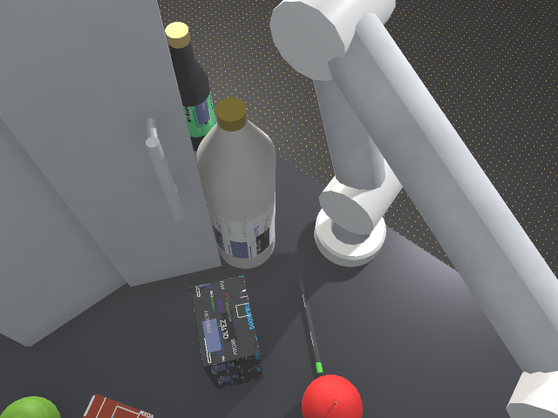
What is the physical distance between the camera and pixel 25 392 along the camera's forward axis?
0.644m

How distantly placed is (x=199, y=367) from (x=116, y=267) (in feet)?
0.571

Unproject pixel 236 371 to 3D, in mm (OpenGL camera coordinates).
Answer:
(-49, -189, -570)

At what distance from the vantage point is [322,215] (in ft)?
2.405

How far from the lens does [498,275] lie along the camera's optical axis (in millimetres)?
373

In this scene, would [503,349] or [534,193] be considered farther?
[534,193]

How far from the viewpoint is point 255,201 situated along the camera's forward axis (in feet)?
1.835

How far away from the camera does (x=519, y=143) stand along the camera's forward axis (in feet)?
5.483

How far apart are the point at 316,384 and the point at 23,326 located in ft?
1.236

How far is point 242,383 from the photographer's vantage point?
0.652m

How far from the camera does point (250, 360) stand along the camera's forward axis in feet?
1.749

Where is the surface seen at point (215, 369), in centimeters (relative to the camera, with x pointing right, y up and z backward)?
(-6.9, -17.5, -53.4)

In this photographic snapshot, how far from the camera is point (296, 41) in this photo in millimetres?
433

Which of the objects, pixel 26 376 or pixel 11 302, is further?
pixel 26 376

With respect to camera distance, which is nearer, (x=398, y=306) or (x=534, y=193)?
(x=398, y=306)

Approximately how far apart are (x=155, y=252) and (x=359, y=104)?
34.8 centimetres

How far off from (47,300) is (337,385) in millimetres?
375
